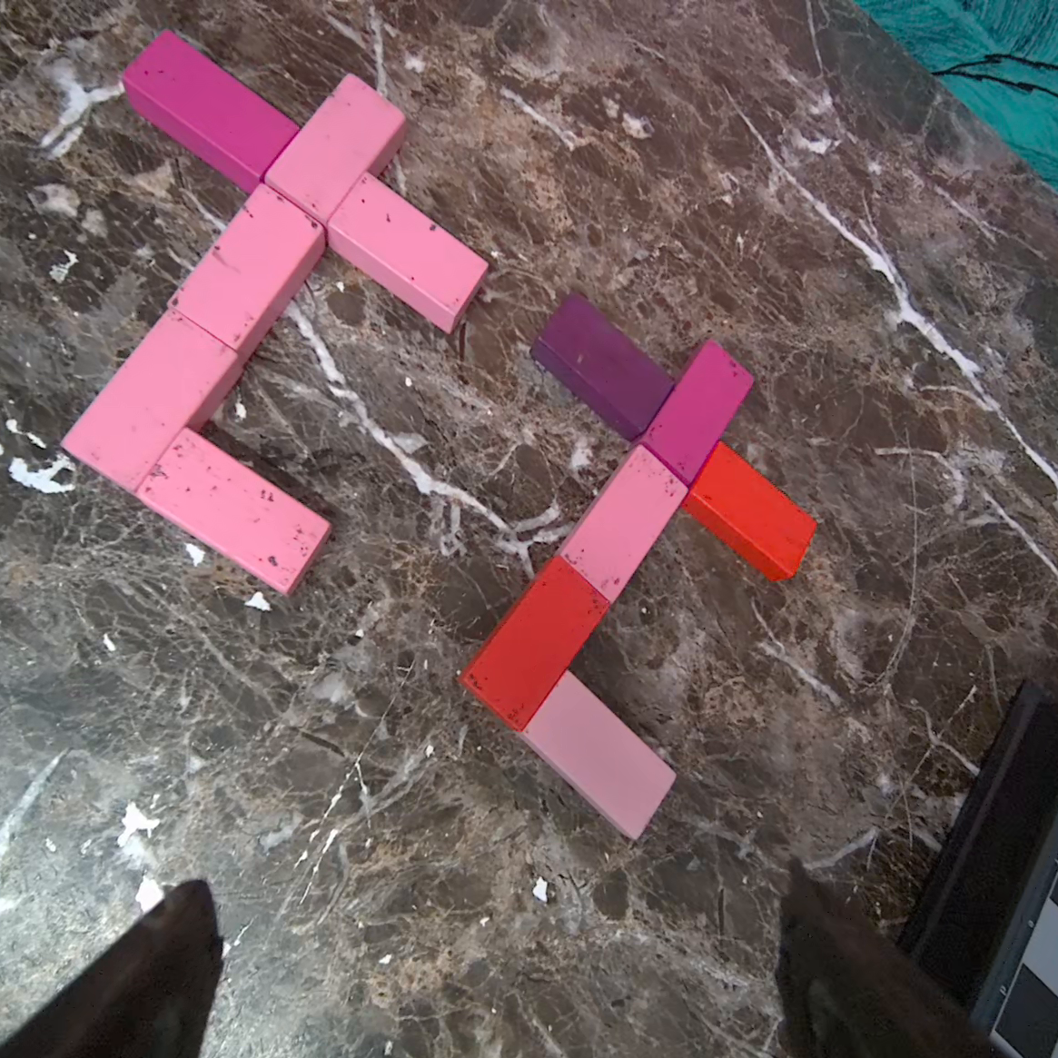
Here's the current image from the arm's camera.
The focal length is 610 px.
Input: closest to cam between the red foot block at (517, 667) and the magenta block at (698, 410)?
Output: the red foot block
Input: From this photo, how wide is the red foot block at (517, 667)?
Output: about 3.1 centimeters
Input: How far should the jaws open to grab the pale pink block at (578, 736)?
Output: about 3.1 centimeters
